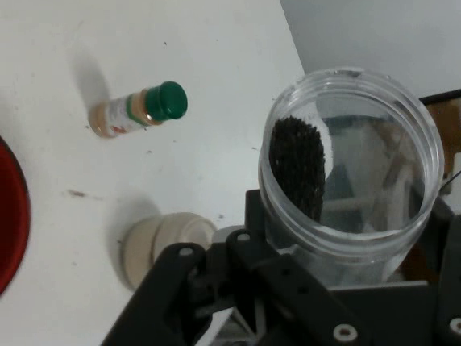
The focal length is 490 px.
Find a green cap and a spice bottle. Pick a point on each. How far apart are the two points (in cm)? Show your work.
Green cap: at (165, 100), depth ≈ 44.7 cm
Spice bottle: at (146, 108), depth ≈ 45.6 cm
Offset across the image ≈ 2.1 cm
Depth offset = 45.6 - 44.7 = 0.9 cm
Straight-line distance = sqrt(offset across the image^2 + depth offset^2) = sqrt(2.1^2 + 0.9^2) = 2.3 cm
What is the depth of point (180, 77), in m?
0.631
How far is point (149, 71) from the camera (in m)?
0.584
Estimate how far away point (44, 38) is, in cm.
47.0
